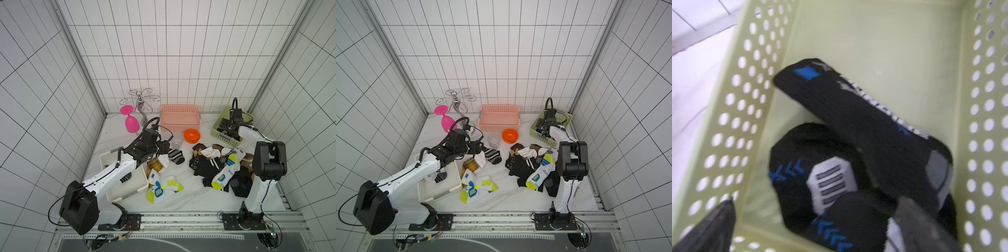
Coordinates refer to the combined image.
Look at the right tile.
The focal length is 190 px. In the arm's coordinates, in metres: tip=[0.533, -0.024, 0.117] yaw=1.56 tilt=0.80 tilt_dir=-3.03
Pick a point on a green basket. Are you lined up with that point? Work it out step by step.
Green basket: pixel (1002, 98)
Spot straight below the gripper: (826, 194)
Error right in the image ≈ 0.130 m
Error up in the image ≈ 0.065 m
Image right, in the arm's axes = (cos(yaw), sin(yaw)) = (cos(1.56), sin(1.56)) = (0.011, 1.000)
Image up, in the arm's axes = (-sin(yaw), cos(yaw)) = (-1.000, 0.011)
Move = error right · image right + error up · image up = 0.130 · (0.011, 1.000) + 0.065 · (-1.000, 0.011) = (-0.064, 0.131) m
Target = tip + move = (0.533, -0.024) + (-0.064, 0.131) = (0.469, 0.107) m
Length of the move = √((-0.064)² + 0.131²) = 0.146 m
Lined up (within 0.02 m)? 0.146 ≥ 0.02, so no
